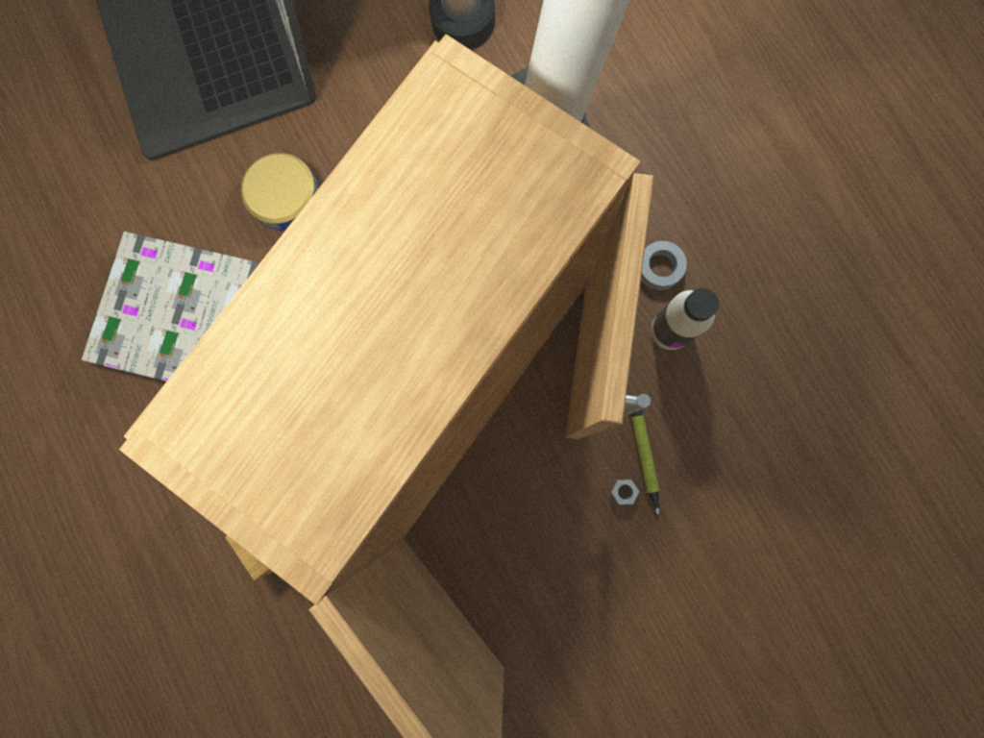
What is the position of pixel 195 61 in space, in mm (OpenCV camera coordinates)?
(-362, -376, 799)

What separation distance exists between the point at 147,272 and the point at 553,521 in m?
0.536

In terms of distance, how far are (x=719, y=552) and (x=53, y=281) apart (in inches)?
32.68

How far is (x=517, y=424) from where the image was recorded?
738 mm

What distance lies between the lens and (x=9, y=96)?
81.5cm

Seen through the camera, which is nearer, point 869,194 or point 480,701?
point 480,701

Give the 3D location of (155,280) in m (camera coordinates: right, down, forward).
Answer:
(-0.382, -0.101, 0.741)

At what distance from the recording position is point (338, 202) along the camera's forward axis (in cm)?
45.6

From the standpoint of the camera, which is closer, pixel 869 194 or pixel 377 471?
pixel 377 471

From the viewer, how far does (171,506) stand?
73.7 cm

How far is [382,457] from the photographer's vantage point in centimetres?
43.0

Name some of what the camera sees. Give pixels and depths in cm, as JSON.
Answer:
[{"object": "nut", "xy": [630, 497], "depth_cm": 71.2}]

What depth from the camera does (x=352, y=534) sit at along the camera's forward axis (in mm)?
423

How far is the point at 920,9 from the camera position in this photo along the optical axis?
2.600ft

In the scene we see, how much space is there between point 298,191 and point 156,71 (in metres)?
0.254

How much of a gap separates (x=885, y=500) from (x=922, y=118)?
1.476ft

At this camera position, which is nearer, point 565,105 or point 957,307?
point 565,105

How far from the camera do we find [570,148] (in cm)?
45.6
